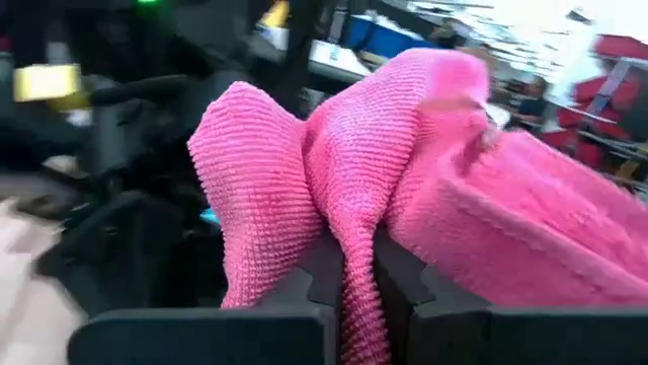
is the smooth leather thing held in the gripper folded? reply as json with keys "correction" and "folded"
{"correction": "it's a fuzzy, ribbed cloth, not smooth leather", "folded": true}
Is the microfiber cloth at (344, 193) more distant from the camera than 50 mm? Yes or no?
yes
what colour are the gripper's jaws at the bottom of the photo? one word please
black
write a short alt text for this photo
a robot gripper holds a bunched-up pink cloth in front of a blurry, cluttered workspace.
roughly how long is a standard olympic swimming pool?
an olympic swimming pool is 50 metres long.
